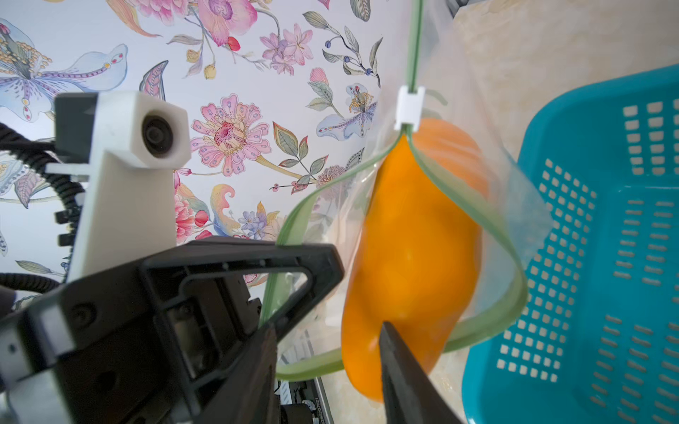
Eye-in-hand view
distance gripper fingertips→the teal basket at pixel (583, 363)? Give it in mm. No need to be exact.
254 millimetres
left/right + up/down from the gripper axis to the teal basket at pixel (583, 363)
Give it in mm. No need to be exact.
right: 216 millimetres, then down: 118 millimetres
